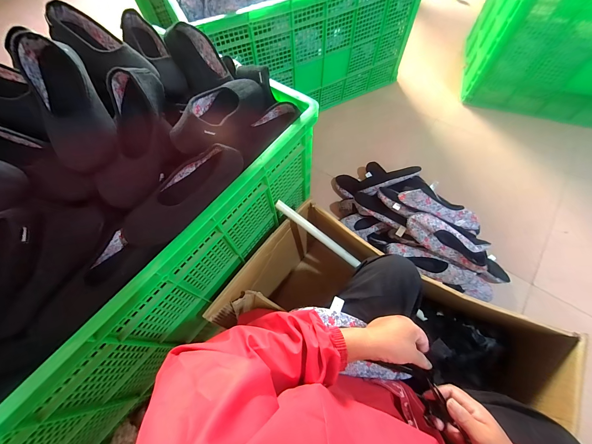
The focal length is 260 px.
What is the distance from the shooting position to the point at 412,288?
20.68 inches

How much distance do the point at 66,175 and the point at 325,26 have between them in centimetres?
101.4

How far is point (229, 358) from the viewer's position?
33.2 cm

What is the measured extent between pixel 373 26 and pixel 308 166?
2.631 feet

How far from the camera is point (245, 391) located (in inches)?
10.47

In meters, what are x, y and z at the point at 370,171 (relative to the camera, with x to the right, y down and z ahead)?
(0.313, -0.211, 1.088)

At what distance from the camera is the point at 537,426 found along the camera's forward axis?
47.4 centimetres

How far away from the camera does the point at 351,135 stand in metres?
1.334

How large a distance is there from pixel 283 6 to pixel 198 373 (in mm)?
1090

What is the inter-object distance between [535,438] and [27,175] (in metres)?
0.994

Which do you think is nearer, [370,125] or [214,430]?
[214,430]

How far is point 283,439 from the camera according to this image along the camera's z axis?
0.626ft

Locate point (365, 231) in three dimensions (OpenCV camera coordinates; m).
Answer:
(0.252, 0.034, 0.940)

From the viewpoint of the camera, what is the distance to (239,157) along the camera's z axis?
1.696 feet

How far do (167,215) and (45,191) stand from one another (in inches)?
7.42

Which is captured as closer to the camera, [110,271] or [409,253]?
[110,271]

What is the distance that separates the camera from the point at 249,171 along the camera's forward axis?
0.537m

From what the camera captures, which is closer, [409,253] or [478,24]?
[409,253]

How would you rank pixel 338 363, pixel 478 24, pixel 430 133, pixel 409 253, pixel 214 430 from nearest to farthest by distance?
pixel 214 430 < pixel 338 363 < pixel 409 253 < pixel 430 133 < pixel 478 24

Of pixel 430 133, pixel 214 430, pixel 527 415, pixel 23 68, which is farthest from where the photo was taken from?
pixel 430 133

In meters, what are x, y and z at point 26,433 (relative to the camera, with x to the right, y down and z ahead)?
(-0.453, 0.356, 0.434)

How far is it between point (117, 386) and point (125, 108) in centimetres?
59.5

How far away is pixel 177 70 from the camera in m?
0.587
